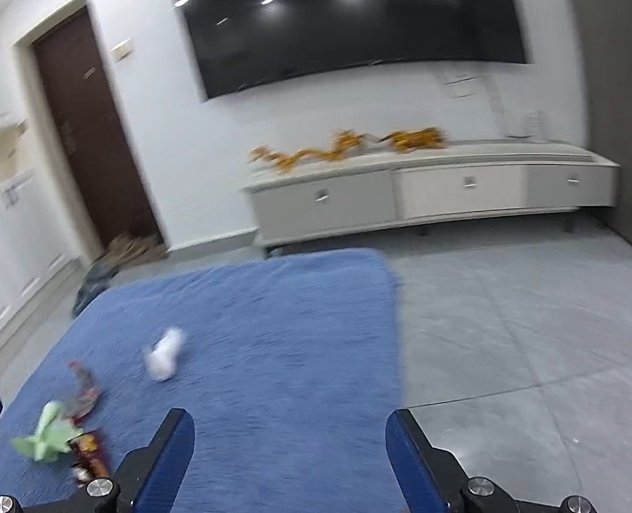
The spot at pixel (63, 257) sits 2.283 m from the camera.
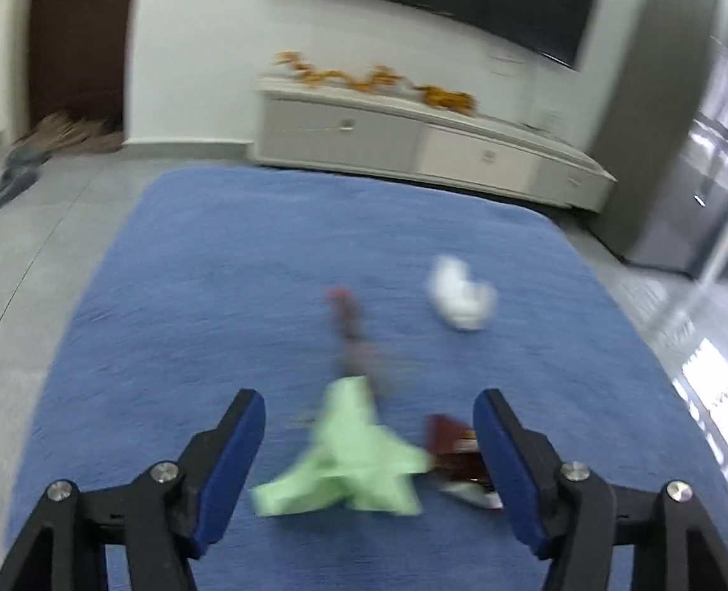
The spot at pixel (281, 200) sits 0.421 m from the camera.
